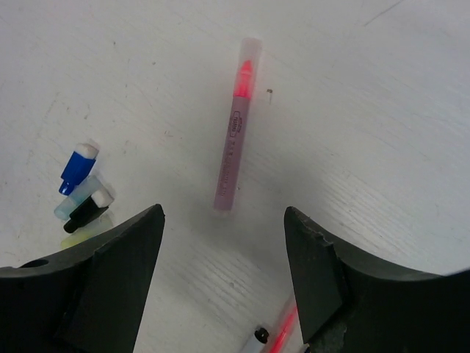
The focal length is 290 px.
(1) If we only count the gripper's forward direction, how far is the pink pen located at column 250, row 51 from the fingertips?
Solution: Approx. 11.1 centimeters.
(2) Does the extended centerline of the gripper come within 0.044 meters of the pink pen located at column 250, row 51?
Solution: Yes.
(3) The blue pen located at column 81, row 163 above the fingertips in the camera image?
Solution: Yes.
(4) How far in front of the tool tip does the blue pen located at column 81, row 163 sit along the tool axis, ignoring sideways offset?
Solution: Still 5.9 centimeters.
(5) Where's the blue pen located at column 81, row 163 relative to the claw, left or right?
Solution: From what I can see, left.
